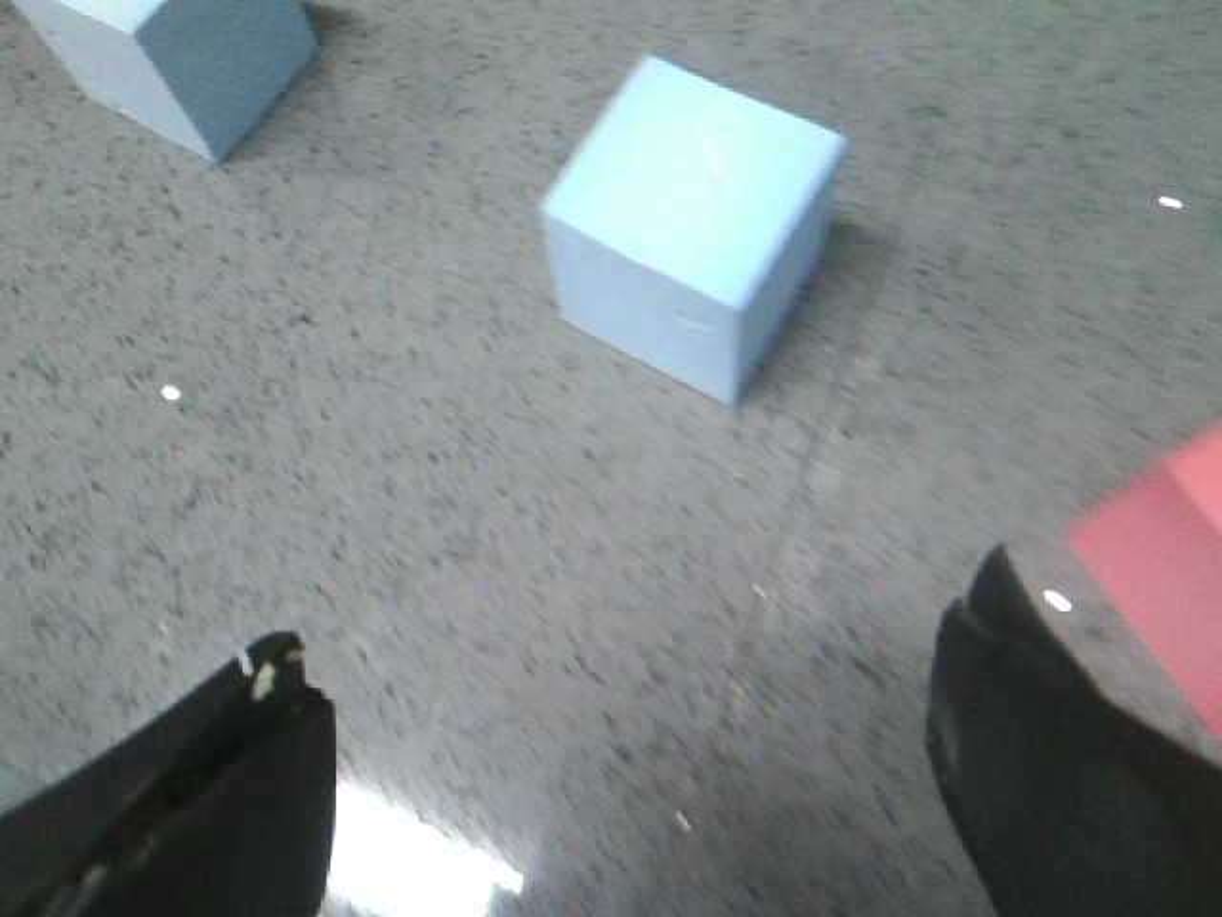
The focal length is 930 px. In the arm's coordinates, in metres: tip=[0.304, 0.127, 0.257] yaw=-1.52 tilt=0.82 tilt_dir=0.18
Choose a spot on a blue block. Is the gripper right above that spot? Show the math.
Blue block: at (690, 211)
Going straight down, the gripper lands at: (699, 796)
Error right in the image ≈ 0.012 m
Error up in the image ≈ 0.134 m
Image right, in the arm's axes = (cos(yaw), sin(yaw)) = (cos(-1.52), sin(-1.52)) = (0.051, -0.999)
Image up, in the arm's axes = (-sin(yaw), cos(yaw)) = (0.999, 0.051)
Move = error right × image right + error up × image up = 0.012 × (0.051, -0.999) + 0.134 × (0.999, 0.051) = (0.134, -0.005) m
Goal = tip + move = (0.304, 0.127) + (0.134, -0.005) = (0.438, 0.122) m
Length of the move = √(0.134² + (-0.005)²) = 0.134 m
Lined up (within 0.02 m)? 0.134 ≥ 0.02, so no
